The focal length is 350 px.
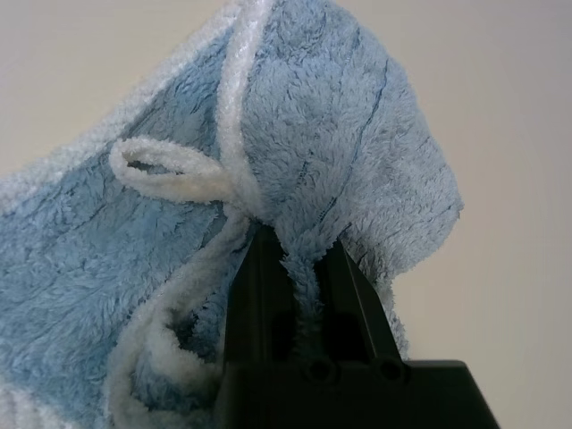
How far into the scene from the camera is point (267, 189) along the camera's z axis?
0.393 feet

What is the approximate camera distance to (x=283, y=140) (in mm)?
122

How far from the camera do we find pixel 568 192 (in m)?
0.199

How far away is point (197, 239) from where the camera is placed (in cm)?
12.1

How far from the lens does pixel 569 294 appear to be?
198 mm
